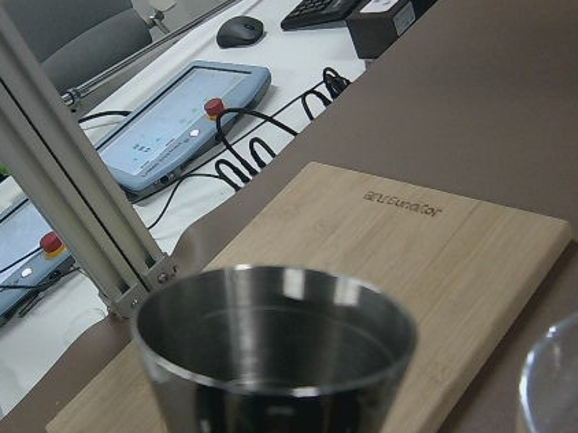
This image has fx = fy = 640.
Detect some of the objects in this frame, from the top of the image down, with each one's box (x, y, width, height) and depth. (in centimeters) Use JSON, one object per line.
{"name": "black computer mouse", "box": [216, 15, 48, 33], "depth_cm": 121.0}
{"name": "teach pendant tablet", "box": [97, 60, 173, 139], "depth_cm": 98.3}

